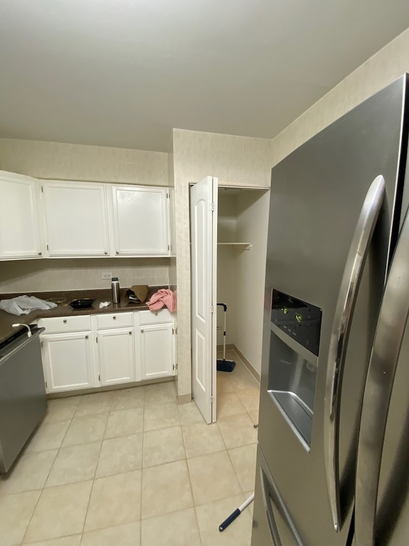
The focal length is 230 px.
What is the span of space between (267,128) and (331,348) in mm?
2021

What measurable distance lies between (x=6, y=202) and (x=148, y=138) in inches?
54.6

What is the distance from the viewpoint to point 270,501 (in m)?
0.83

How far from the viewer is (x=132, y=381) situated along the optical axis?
237 cm

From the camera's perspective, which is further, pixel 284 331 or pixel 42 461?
pixel 42 461

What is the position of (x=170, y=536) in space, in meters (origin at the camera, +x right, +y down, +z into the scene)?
(-0.18, 1.41, 1.21)

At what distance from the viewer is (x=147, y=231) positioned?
2.43 m

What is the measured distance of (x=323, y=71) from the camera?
1299 mm

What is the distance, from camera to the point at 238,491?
142 cm

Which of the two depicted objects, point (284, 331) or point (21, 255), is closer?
point (284, 331)

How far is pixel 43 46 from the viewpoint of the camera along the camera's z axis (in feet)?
3.75

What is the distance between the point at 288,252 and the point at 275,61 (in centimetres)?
122

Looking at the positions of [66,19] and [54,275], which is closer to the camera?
[66,19]

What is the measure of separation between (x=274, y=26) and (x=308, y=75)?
424 millimetres

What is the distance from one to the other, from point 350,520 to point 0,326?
2.31 m

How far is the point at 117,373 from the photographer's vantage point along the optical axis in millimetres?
2314

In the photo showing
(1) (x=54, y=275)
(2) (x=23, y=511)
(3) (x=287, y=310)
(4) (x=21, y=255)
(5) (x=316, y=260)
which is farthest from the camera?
(1) (x=54, y=275)

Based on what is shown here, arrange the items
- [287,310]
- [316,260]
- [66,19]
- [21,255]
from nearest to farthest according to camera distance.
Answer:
[316,260] < [287,310] < [66,19] < [21,255]

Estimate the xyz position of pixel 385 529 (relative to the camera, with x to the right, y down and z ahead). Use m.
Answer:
(0.31, 0.44, 0.39)

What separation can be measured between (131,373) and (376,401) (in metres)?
2.38

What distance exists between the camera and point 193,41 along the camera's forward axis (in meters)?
1.12

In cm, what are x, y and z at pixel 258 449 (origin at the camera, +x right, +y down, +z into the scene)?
(22, 73, 94)

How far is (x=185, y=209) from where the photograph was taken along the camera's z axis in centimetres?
200
